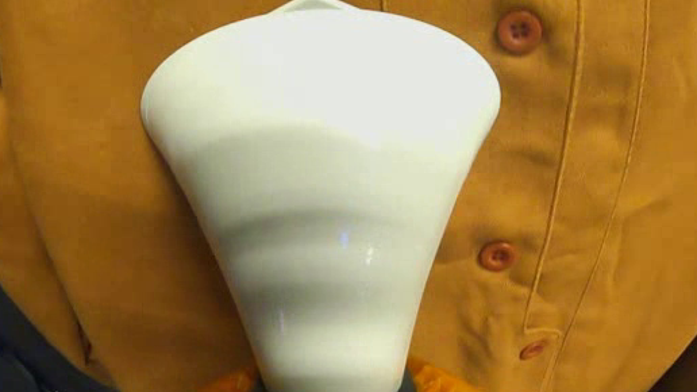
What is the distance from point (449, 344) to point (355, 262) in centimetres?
11.7

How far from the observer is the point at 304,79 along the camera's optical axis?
10.9 centimetres

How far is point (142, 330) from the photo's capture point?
16.6cm

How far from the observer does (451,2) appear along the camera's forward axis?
11.5cm

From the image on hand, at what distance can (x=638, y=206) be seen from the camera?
0.165 meters

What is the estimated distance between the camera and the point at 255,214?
113 mm

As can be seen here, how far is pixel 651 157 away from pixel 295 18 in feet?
0.495

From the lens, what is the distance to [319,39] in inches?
4.31

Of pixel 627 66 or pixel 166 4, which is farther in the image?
pixel 627 66

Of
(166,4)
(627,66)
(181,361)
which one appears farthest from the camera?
(181,361)

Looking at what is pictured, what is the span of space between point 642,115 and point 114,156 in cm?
19.0

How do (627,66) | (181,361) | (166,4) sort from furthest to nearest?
(181,361) > (627,66) > (166,4)

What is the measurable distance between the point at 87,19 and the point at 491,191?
0.149m

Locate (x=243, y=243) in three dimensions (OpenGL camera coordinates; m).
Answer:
(-0.028, -0.015, -0.115)

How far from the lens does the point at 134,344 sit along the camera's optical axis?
16.9 centimetres

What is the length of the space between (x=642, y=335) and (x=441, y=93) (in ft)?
0.716

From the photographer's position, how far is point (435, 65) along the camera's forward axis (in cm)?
11.7

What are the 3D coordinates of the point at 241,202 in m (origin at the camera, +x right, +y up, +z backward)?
(-0.028, -0.002, -0.113)

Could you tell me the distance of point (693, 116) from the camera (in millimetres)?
141

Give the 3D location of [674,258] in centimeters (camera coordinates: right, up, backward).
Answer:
(17.0, -3.9, -18.3)

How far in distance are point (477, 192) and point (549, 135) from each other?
0.035 meters

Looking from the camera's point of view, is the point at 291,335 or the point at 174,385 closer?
the point at 291,335

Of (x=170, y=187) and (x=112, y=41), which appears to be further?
(x=170, y=187)
